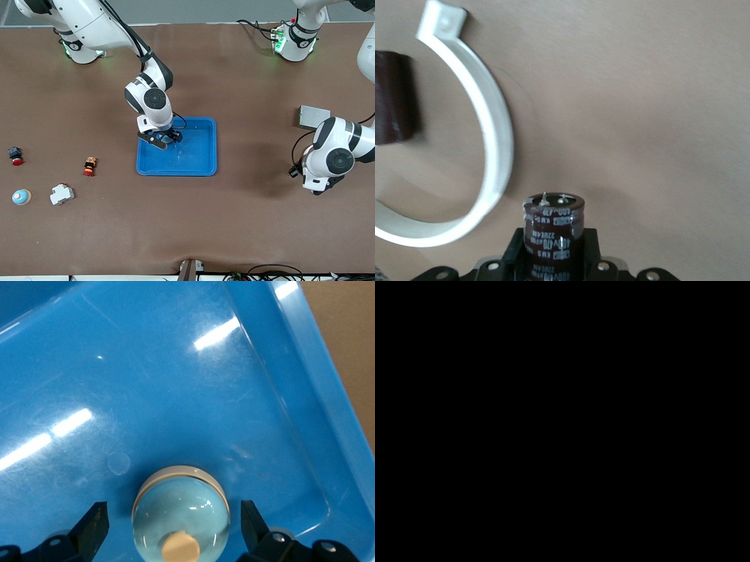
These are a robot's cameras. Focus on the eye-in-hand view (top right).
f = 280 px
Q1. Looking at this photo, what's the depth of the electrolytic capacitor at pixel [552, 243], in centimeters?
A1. It's about 13 centimeters away.

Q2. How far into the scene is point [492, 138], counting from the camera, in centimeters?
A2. 18 centimeters.

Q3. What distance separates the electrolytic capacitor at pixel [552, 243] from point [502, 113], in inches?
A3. My estimate is 4 inches.

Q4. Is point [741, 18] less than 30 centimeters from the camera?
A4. yes

